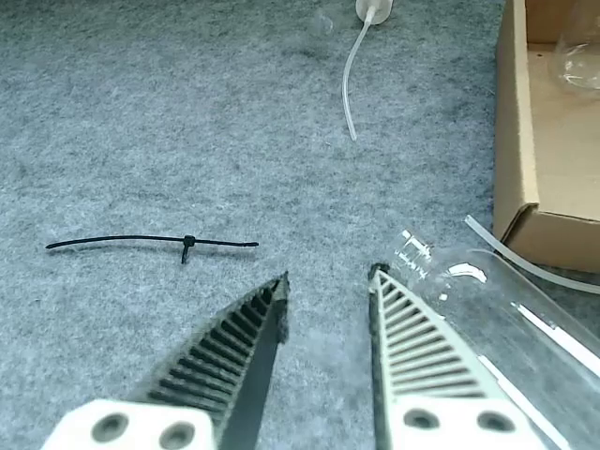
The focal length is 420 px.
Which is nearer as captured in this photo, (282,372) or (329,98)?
(282,372)

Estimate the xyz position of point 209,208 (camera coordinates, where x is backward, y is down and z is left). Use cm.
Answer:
(-21.8, -0.8, 4.7)

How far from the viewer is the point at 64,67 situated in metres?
0.293

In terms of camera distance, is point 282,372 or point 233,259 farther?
point 233,259

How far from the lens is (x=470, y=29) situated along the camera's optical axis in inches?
10.46

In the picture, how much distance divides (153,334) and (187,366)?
4.11 inches

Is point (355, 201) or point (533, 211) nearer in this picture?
point (533, 211)

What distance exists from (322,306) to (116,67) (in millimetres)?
220

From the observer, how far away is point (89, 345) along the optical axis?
188 millimetres

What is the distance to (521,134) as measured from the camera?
0.171 m

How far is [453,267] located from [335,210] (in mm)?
61

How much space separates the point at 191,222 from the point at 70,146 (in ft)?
0.330

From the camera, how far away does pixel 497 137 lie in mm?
214

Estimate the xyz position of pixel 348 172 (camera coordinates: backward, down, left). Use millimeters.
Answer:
(-220, -27, -25)

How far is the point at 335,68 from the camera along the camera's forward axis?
10.31 inches

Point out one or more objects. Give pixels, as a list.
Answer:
- black cable tie [189,241]

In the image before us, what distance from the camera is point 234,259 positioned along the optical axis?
0.662ft

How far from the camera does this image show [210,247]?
8.13 inches
